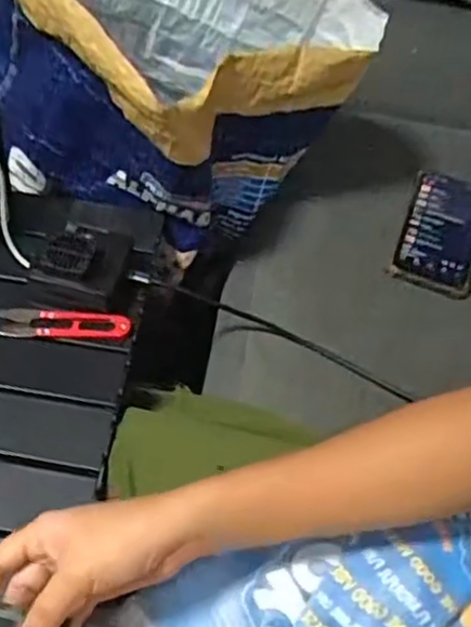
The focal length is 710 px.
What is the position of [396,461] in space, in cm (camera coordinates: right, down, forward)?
(8.7, 8.4, 40.6)

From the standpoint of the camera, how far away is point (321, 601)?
1.435ft

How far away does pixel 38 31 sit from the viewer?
24.55 inches

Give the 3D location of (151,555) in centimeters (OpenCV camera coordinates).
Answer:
(-4.8, 13.8, 38.6)

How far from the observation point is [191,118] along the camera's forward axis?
1.825 ft

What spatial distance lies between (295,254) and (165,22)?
0.28 m

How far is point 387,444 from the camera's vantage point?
1.336 ft

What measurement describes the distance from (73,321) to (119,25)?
1.160 ft

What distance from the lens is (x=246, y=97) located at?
64.4 centimetres

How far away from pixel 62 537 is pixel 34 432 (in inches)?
6.08

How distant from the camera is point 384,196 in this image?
813mm

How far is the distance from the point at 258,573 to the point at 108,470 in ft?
0.45

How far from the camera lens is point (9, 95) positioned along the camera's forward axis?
0.68m

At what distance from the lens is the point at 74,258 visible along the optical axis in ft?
1.94

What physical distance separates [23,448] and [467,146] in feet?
2.31

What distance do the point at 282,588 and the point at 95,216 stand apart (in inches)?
16.57

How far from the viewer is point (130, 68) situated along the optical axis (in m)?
0.54

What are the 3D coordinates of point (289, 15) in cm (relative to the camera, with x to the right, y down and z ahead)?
(4.5, -28.2, 74.1)
